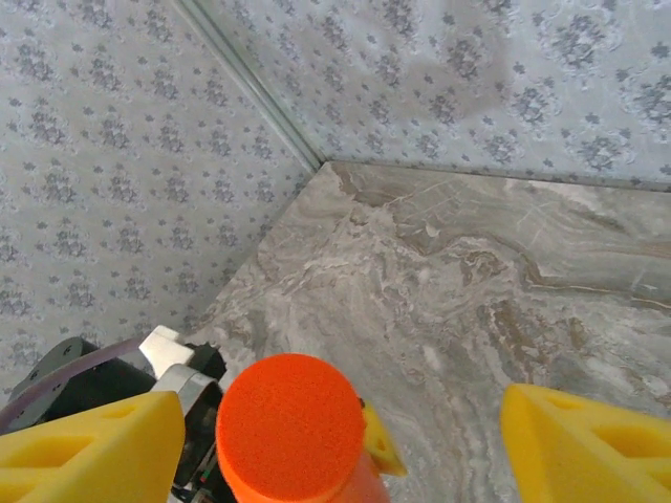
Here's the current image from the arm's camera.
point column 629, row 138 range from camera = 0.39 metres
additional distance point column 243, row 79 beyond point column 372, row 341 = 0.25 metres
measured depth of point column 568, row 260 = 0.41 metres
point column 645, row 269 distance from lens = 0.37 metres
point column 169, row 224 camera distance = 0.73 metres
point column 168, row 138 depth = 0.70 metres
